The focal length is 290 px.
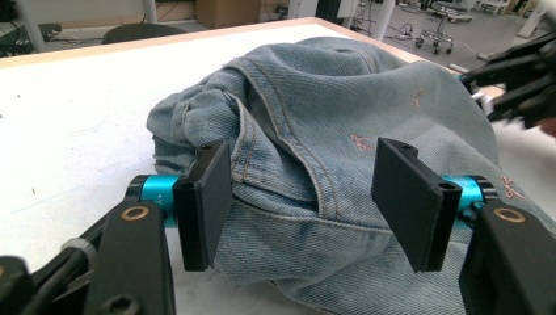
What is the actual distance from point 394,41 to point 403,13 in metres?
0.975

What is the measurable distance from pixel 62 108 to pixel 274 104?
0.213m

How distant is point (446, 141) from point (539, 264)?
165mm

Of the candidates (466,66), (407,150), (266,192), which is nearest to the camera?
(407,150)

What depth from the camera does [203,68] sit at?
34.8cm

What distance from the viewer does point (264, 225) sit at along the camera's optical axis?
0.114 metres

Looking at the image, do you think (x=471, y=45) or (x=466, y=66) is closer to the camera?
(x=466, y=66)

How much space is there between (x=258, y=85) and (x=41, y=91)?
0.794 feet

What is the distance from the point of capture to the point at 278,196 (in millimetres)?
129

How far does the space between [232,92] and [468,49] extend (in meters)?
3.713

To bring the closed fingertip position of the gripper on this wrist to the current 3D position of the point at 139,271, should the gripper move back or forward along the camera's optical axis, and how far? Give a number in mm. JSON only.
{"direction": "back", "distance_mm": 63}

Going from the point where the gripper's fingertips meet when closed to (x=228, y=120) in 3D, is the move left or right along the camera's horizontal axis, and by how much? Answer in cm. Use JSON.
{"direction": "left", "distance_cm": 3.2}

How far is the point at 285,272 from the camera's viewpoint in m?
0.126

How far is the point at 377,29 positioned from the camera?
2081 millimetres

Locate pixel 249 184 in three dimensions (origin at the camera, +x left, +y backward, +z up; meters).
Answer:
(0.011, -0.113, -0.011)

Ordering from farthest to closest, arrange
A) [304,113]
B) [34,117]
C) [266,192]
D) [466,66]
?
[466,66] > [34,117] > [304,113] > [266,192]

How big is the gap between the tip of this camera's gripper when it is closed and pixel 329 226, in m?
0.028

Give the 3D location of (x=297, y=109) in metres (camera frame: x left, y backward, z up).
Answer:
(-0.011, -0.162, 0.027)

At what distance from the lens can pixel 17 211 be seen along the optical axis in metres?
0.169

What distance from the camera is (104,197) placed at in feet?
0.608

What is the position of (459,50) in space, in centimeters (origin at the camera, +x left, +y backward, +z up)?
(-188.3, -293.1, 110.7)

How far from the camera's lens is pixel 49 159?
203 millimetres

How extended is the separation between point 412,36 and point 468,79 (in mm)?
3214

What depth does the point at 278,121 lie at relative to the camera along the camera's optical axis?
6.04 inches

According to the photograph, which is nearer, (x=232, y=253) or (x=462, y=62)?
(x=232, y=253)

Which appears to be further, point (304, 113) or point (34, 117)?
point (34, 117)

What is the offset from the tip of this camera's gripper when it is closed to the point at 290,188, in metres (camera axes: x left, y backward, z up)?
(0.004, -0.018, -0.007)
